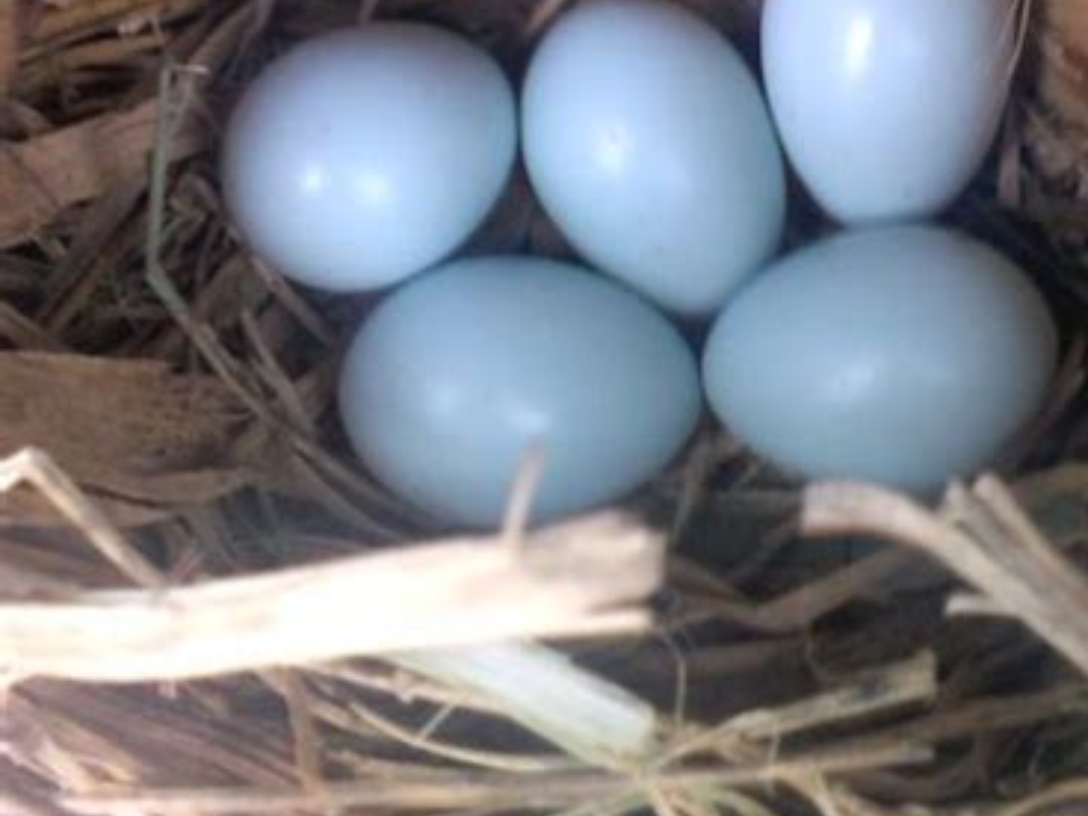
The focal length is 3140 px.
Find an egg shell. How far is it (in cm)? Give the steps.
Pixel: (515, 388)
Endpoints: (341, 394), (699, 382)
Size in pixels = √((699 − 341)² + (394 − 382)²) = 358 px
True size ≈ 2.8 cm
Distance = focal length × true size ÷ size in pixels = 3140 × 2.8 ÷ 358 = 24.6 cm
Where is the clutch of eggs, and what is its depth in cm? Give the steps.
Pixel: (666, 226)
Endpoints: (276, 267), (968, 178)
Size in pixels = √((968 − 276)² + (267 − 178)²) = 698 px
True size ≈ 5.5 cm
Distance = focal length × true size ÷ size in pixels = 3140 × 5.5 ÷ 698 = 24.7 cm
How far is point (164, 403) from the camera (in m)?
0.244
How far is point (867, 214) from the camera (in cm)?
25.1
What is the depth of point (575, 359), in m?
0.245
